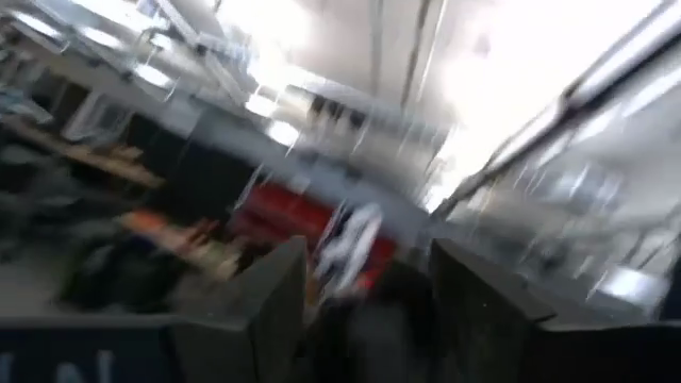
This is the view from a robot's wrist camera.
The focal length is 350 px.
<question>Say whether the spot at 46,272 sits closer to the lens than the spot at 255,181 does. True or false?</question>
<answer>true</answer>
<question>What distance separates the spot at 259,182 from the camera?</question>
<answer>The spot at 259,182 sits 4.25 meters from the camera.</answer>
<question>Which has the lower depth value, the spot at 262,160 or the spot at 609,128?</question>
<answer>In this photo, of the spot at 262,160 and the spot at 609,128, the one closer to the camera is the spot at 609,128.</answer>
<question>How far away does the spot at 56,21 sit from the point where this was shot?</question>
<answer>The camera sees the spot at 56,21 at a depth of 4.22 meters.</answer>
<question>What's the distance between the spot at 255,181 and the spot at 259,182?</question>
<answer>The distance from the spot at 255,181 to the spot at 259,182 is 0.04 meters.</answer>
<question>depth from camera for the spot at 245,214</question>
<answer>In this image, the depth of the spot at 245,214 is roughly 4.11 meters.</answer>
